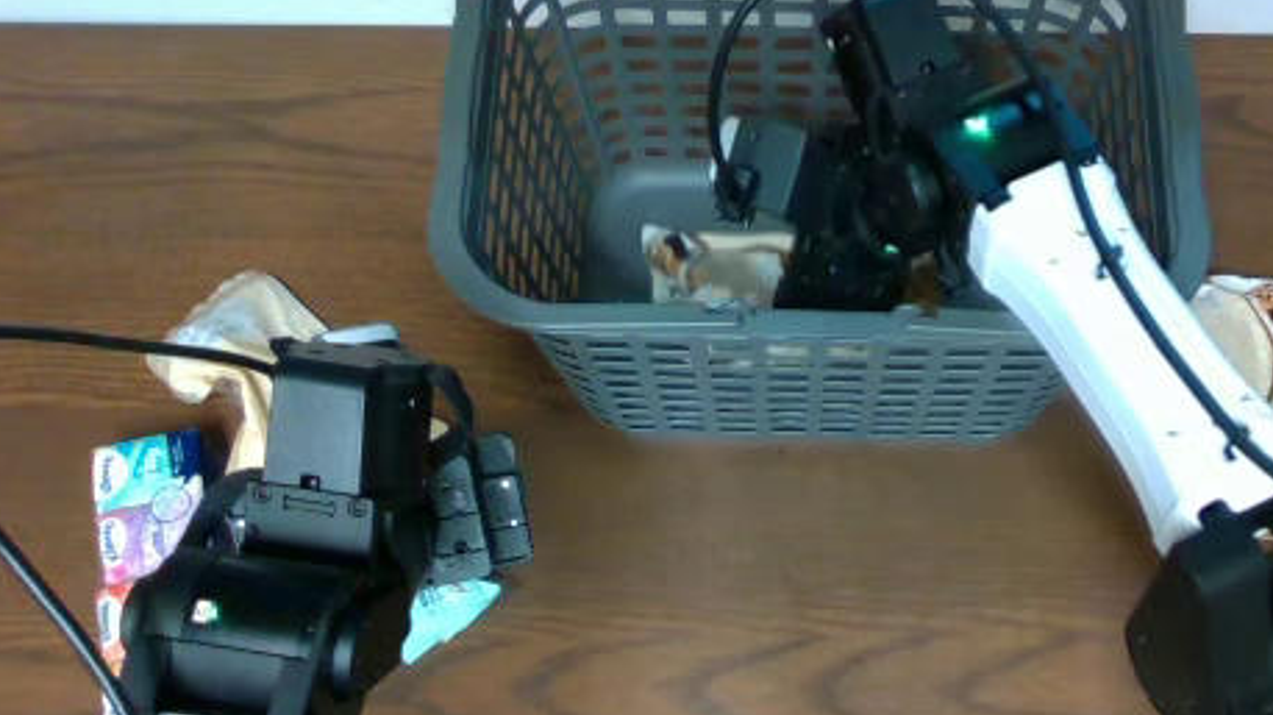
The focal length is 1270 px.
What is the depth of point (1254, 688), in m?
0.530
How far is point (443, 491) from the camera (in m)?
0.620
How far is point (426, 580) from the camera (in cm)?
62.9
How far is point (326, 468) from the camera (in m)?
0.488
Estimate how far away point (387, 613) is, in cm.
48.4
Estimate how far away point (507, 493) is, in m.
0.646
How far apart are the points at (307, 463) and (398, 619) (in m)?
0.070
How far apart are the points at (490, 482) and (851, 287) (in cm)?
24.0
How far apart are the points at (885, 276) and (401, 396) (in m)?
0.333
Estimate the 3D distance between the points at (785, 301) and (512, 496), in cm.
20.4
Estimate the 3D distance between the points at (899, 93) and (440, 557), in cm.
32.2
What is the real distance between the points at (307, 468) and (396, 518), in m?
0.073
